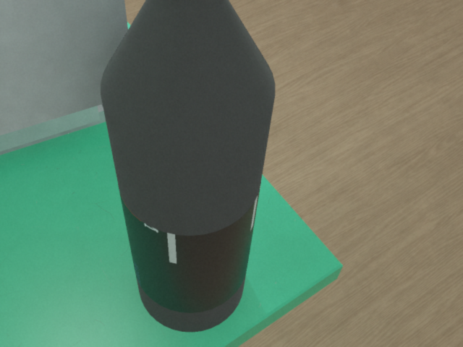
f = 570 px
How far back from the lens is pixel (264, 226), in millimetres?
That's 512 millimetres.
Estimate the camera's range to pixel (337, 177). Report lengths in millimetres.
Roughly 1534 millimetres from the viewpoint.
Give me the depth of pixel (131, 121). Report lengths in millimetres.
264 millimetres.
I need to know: is pixel (212, 290) nearer the camera than pixel (168, 198) is? True or false?
false
What's the spatial distance between pixel (264, 226) and pixel (131, 121), in millimetres?
roughly 269 millimetres
How far back from the lens is pixel (251, 228), in millimetres?
Estimated at 371 millimetres.
